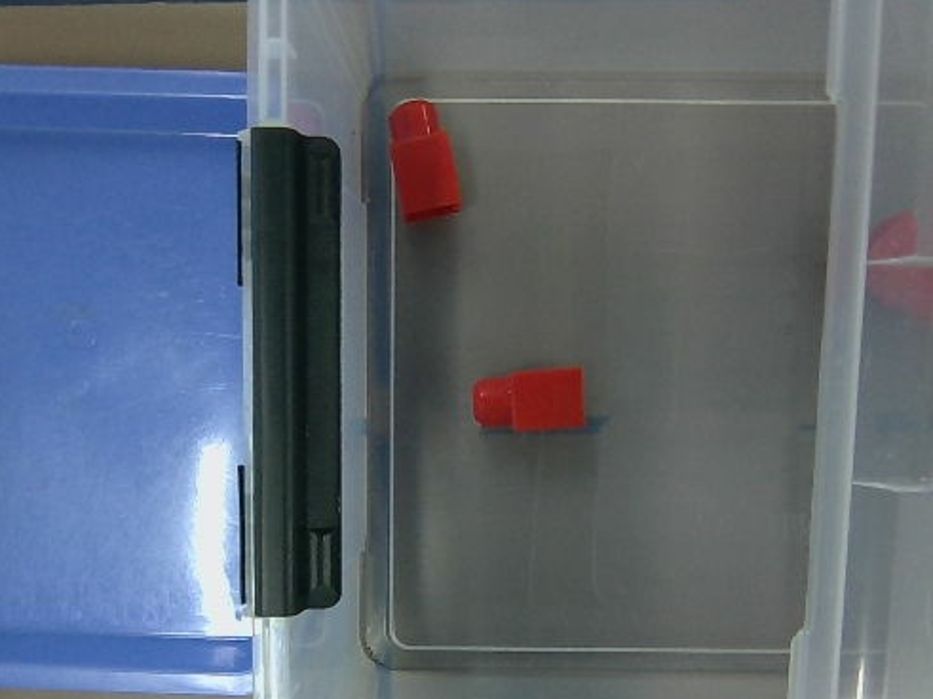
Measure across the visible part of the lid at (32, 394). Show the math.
Physical span ≈ 33.2 cm
Endpoints: (29, 70), (36, 687)
Apparent span = √((36 − 29)² + (687 − 70)²) = 617 px
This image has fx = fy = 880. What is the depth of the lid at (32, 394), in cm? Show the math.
Depth = focal length × physical span ÷ apparent span = 880 × 33.2 ÷ 617 = 47.4 cm
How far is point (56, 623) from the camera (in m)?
0.507
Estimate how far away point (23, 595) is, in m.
0.506
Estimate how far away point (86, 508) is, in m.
0.501
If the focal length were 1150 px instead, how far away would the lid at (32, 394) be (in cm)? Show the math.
Depth = focal length × physical span ÷ apparent span = 1150 × 33.2 ÷ 617 = 61.9 cm
